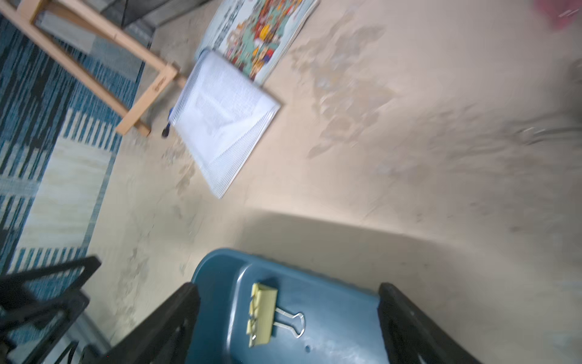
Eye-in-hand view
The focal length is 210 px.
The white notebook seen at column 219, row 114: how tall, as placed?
2.3 cm
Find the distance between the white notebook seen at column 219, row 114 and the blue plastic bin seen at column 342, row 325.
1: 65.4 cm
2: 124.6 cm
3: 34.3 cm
3
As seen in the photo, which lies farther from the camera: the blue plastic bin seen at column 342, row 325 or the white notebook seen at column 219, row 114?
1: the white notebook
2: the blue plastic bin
1
